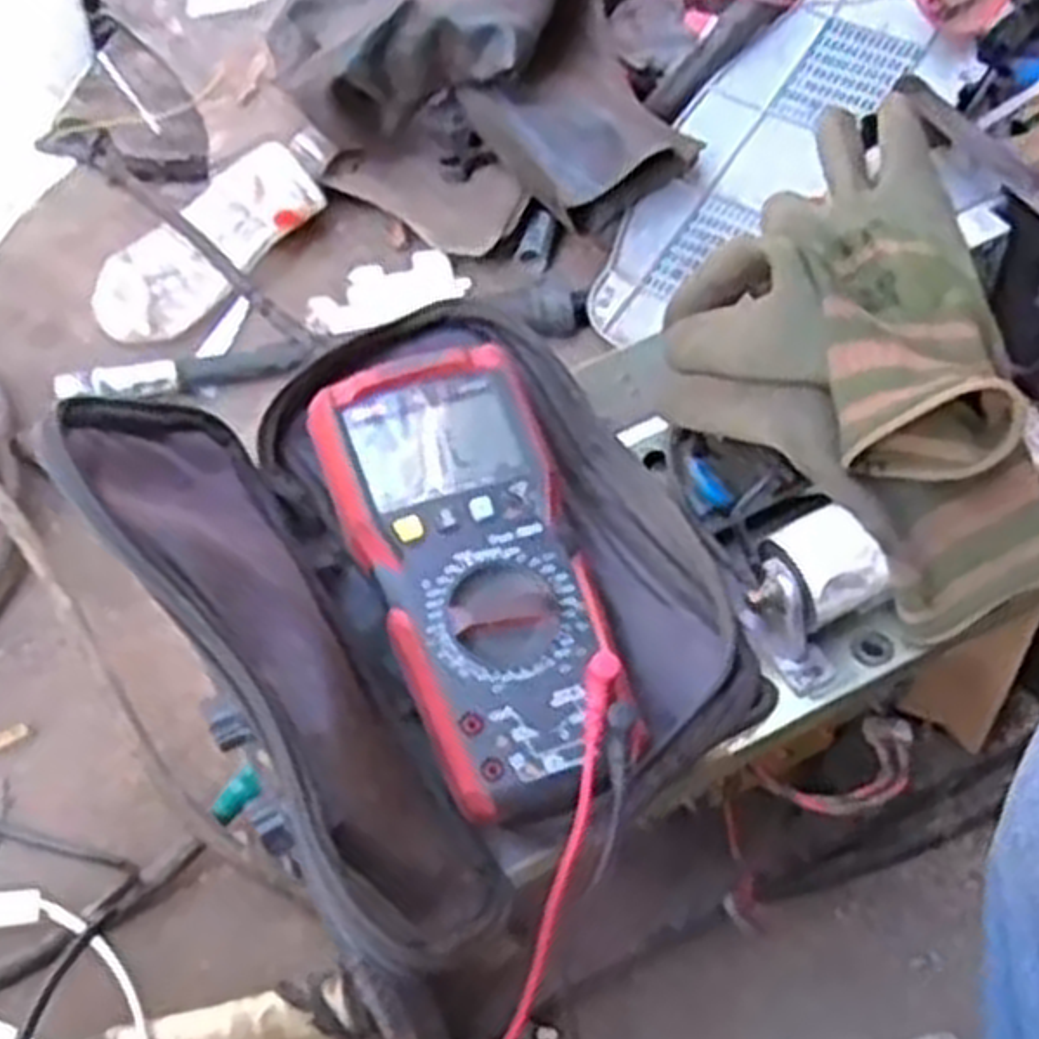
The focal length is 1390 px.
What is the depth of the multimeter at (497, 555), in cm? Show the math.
Endpoints: (393, 354), (564, 810)
Actual size ≈ 19.1 cm
Size in pixels = √((564 - 393)² + (810 - 354)²) = 487 px
Distance = focal length × actual size / size in pixels = 1390 × 19.1 / 487 = 54.5 cm
